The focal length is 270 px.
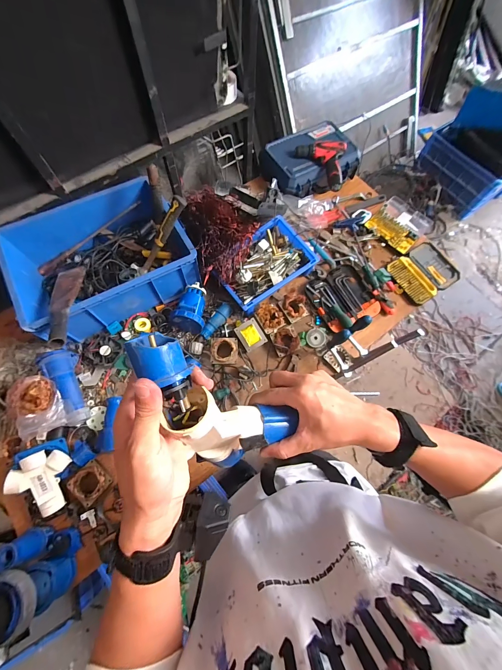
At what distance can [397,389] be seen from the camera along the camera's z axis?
1658 mm

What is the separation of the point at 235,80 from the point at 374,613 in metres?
1.381

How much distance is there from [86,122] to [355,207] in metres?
0.958

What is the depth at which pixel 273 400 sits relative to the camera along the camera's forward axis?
1.066 ft

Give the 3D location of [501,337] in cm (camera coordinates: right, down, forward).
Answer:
(175.3, 1.5, 191.9)

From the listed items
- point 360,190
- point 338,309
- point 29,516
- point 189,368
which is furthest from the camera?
point 360,190

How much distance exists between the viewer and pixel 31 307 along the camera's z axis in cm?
73.9

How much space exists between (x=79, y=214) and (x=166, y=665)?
1.043 m

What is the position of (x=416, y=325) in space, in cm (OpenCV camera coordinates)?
(112.4, -6.8, 186.2)

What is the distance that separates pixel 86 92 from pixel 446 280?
1.283 metres

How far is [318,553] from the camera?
1.025ft

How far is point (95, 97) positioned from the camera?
29.80 inches

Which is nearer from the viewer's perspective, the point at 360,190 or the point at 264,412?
the point at 264,412

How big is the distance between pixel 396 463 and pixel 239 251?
73.9 centimetres

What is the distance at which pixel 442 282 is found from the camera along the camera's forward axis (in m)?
1.006

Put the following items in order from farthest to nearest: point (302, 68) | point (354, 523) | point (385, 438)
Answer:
1. point (302, 68)
2. point (354, 523)
3. point (385, 438)

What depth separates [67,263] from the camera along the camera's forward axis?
3.030 feet

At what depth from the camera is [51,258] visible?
3.009 ft

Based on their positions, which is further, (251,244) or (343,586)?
(251,244)

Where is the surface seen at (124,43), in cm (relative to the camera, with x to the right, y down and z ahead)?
(-32.0, -73.8, 69.4)

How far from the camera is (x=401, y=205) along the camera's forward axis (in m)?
1.145

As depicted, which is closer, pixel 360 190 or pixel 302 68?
pixel 360 190

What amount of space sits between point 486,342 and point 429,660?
7.456 ft
